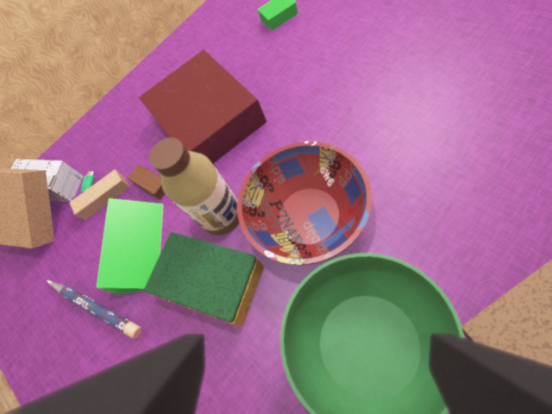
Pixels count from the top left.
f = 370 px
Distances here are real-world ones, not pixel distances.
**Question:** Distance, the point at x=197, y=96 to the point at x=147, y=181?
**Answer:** 4.6 inches.

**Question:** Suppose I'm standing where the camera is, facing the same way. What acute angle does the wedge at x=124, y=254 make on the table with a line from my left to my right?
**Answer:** 85 deg.

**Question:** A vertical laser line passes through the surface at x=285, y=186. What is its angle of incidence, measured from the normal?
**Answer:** 44 deg.

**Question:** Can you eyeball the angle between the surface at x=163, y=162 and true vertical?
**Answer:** 90 deg.

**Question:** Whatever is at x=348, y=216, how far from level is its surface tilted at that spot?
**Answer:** 45 deg.

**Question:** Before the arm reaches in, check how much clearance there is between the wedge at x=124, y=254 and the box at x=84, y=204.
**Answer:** 1.0 inches.

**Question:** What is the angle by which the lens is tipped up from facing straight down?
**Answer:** 28 deg.

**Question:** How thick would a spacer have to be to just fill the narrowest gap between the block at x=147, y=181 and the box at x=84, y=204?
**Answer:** 0.2 inches.

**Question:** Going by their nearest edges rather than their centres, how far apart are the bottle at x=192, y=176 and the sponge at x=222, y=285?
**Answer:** 0.6 inches.

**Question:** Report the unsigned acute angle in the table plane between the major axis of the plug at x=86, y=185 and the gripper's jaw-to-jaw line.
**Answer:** 89 deg.

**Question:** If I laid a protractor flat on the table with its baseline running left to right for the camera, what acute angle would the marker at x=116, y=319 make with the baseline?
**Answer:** 26 deg.

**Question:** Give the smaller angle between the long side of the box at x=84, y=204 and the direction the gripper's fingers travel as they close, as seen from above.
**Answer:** 36 deg.

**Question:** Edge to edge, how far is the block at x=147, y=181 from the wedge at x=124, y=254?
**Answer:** 0.2 inches.

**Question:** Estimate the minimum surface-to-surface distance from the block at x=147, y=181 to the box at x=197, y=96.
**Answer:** 1.4 inches.

